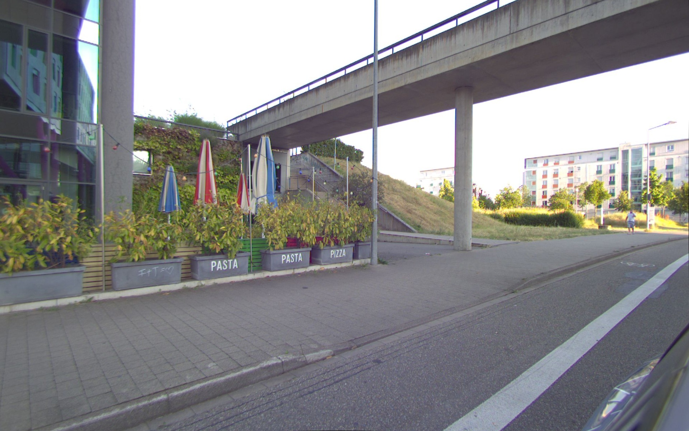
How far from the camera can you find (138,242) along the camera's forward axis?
19.8ft

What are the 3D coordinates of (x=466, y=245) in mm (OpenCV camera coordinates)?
(4378, 1146, 12287)

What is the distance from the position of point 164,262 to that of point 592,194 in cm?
5371

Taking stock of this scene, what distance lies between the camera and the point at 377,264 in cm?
876

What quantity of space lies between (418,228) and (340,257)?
12835mm

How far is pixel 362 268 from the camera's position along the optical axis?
27.0ft

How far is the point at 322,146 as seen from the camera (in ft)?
93.5

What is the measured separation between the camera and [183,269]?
6.60 m

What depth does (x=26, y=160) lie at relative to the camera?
11324 mm

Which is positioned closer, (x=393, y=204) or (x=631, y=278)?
(x=631, y=278)

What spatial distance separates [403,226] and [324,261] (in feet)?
42.4

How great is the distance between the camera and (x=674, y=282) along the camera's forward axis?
7.55 meters

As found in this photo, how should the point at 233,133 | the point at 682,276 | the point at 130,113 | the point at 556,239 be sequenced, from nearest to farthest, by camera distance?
the point at 130,113
the point at 682,276
the point at 556,239
the point at 233,133

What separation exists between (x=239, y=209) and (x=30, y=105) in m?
9.67

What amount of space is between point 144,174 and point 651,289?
65.3ft

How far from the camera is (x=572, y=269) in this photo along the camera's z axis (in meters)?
8.90

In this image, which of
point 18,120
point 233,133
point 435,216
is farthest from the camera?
point 435,216

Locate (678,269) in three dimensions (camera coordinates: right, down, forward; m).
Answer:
(8.77, 1.44, 9.23)

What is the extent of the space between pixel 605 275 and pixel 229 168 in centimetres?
1832

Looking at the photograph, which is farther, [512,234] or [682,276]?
[512,234]

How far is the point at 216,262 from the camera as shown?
644 cm

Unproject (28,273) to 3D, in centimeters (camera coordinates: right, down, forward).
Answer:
(-414, 79, 474)
